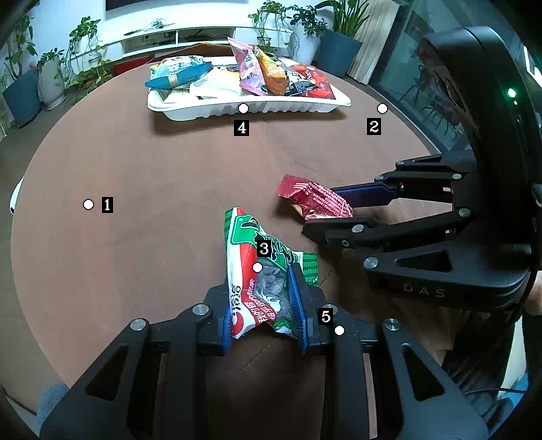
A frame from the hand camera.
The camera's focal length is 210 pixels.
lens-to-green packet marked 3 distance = 10 cm
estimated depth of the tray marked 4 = 22 cm
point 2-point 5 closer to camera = point 5
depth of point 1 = 13 cm
